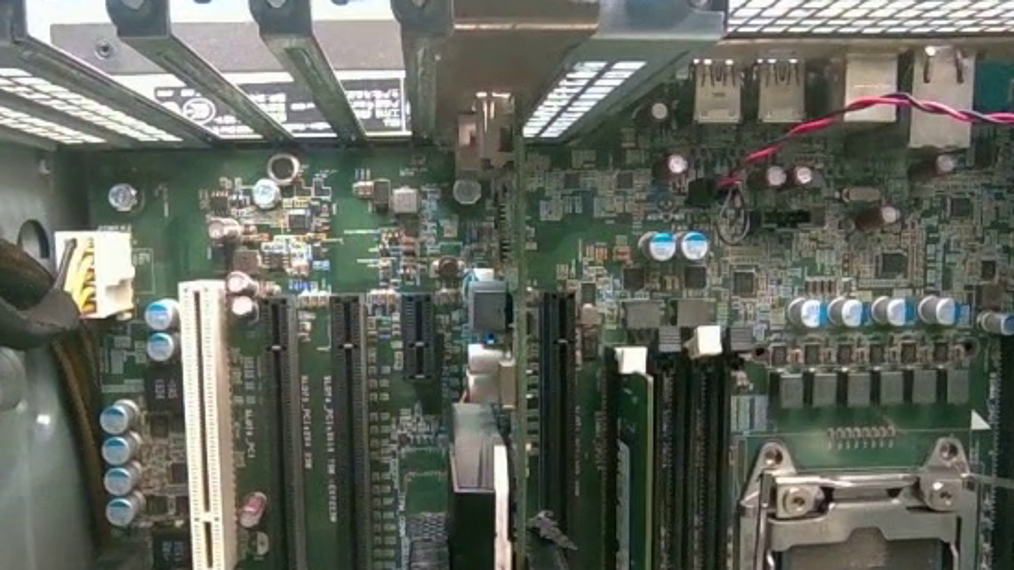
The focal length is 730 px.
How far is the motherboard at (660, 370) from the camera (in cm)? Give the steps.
Physical size: about 26.8 cm
Edges: (121, 323), (999, 401)
Apparent size = sqrt((999 - 121)^2 + (401 - 323)^2) = 881 px
Distance from the camera = focal length * physical size / apparent size = 730 * 26.8 / 881 = 22.2 cm
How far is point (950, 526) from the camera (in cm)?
22.2
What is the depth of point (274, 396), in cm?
21.5
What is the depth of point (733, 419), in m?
0.221
